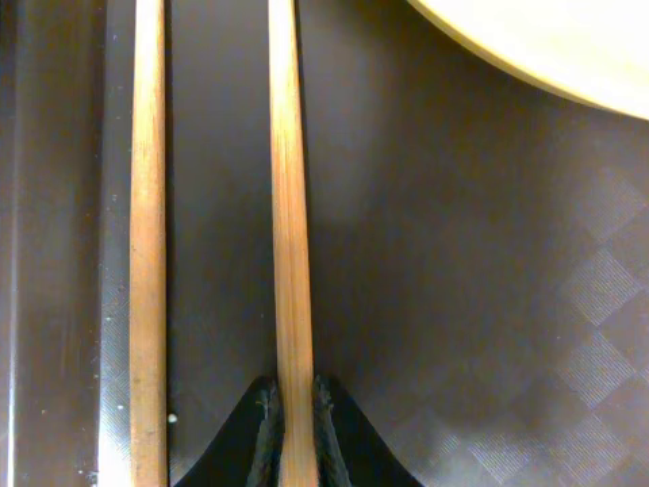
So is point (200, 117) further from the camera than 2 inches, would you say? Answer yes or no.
yes
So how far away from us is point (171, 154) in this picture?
3.7 inches
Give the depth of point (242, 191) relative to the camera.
3.8 inches
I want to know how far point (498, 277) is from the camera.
3.8 inches
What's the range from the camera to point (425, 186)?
3.7 inches
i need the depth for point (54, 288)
3.5 inches
